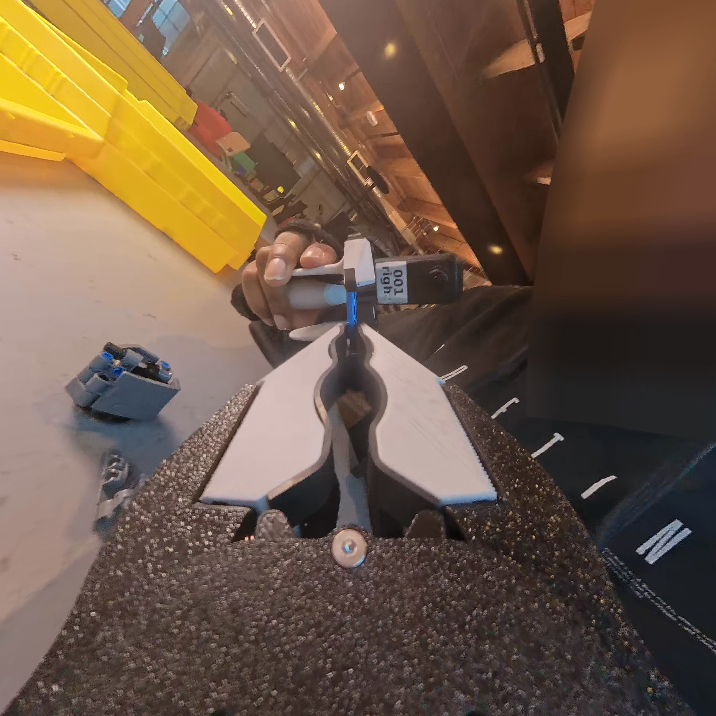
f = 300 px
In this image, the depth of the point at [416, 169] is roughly 496.9 cm.
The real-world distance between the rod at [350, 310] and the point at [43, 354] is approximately 17.2 cm.
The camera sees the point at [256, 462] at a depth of 7.1 cm.
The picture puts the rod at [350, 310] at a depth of 14.7 cm.
